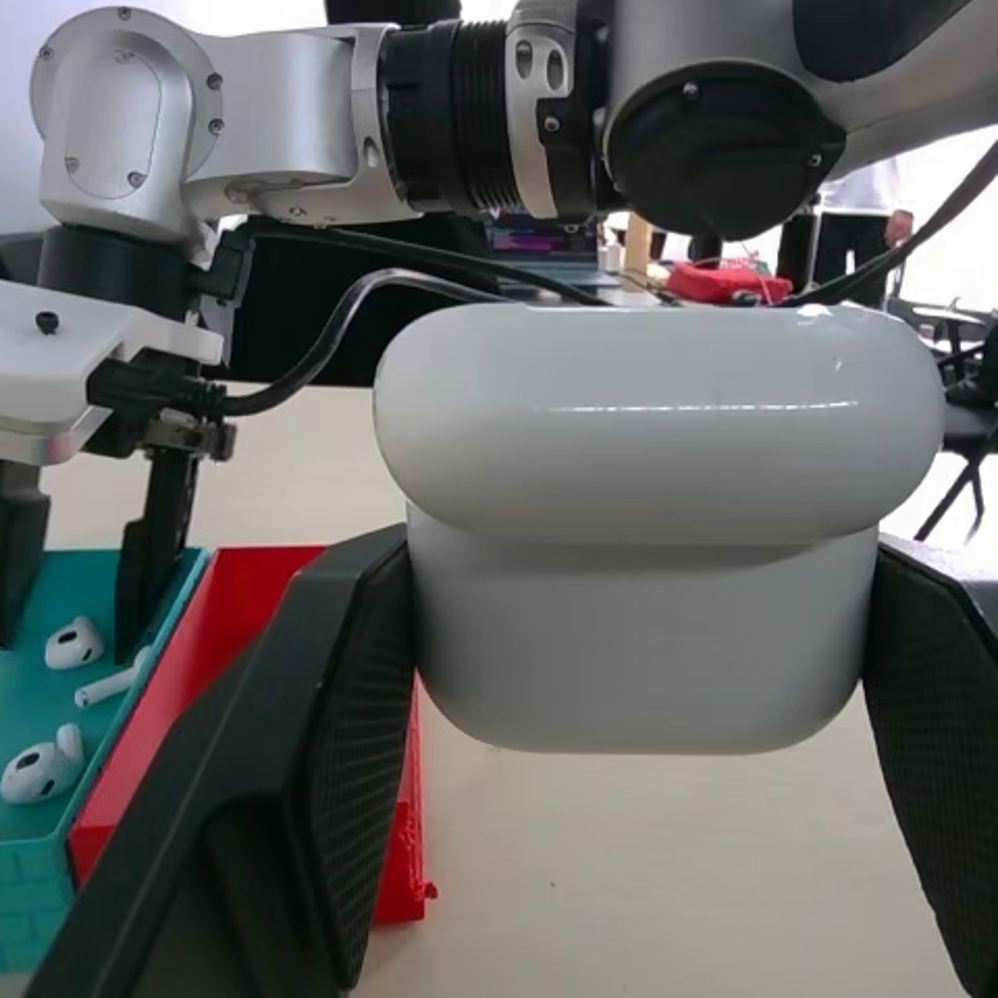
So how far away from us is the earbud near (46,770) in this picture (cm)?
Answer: 26.7 centimeters
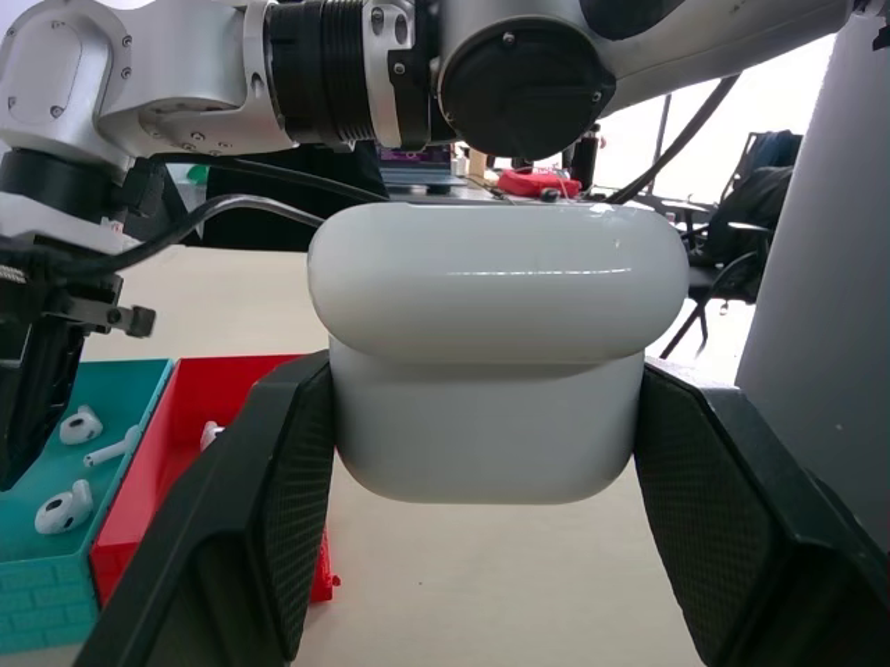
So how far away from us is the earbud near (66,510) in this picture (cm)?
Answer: 26.1 centimeters
